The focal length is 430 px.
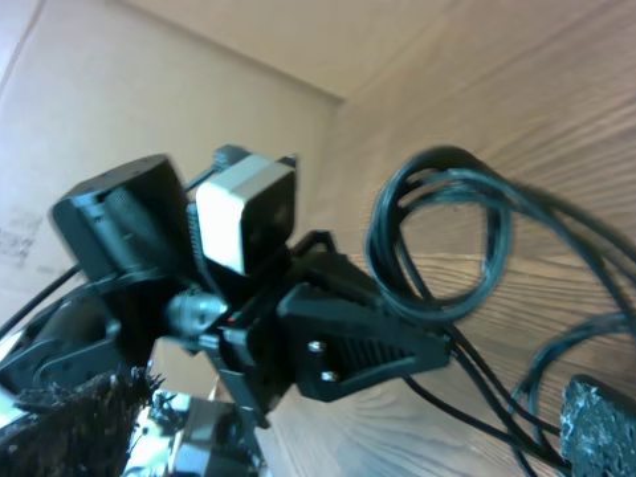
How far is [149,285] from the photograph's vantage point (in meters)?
0.276

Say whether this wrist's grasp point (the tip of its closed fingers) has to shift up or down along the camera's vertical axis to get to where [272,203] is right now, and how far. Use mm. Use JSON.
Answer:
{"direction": "up", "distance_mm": 50}

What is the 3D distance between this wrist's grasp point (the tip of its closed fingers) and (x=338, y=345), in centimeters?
12.0

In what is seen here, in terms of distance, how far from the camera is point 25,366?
0.876ft

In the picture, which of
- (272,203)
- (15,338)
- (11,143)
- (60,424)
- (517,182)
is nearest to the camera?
(60,424)

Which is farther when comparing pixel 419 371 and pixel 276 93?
pixel 276 93

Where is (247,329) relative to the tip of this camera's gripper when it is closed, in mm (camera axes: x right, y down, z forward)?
(-40, 7, 106)

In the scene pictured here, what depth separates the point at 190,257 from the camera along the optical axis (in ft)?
0.852

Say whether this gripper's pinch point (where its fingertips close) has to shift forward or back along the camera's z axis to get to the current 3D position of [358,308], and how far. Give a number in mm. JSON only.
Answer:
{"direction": "forward", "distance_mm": 107}

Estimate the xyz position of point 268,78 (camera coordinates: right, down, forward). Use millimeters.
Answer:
(-119, -392, 1067)

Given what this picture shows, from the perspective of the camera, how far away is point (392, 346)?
7.89 inches

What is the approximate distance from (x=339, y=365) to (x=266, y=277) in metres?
0.059

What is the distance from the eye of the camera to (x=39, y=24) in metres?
0.957

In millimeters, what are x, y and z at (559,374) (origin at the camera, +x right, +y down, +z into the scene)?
(166, 94, 282)

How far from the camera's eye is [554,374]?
11.27 inches

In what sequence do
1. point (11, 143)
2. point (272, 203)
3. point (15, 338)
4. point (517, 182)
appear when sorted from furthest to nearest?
point (11, 143)
point (517, 182)
point (15, 338)
point (272, 203)

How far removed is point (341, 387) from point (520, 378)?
17.2cm

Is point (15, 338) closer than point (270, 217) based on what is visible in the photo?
No

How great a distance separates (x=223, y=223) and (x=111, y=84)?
0.954 meters

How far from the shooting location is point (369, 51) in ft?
2.653

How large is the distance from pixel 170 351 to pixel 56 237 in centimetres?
33.7

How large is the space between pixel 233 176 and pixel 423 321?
0.339 ft

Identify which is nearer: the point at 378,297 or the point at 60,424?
the point at 60,424

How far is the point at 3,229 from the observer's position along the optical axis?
36.43 inches

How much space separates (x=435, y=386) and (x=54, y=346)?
1.036 feet

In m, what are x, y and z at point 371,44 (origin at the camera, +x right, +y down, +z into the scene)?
(0.100, -0.357, 0.781)

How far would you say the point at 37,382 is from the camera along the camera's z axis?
0.882 ft
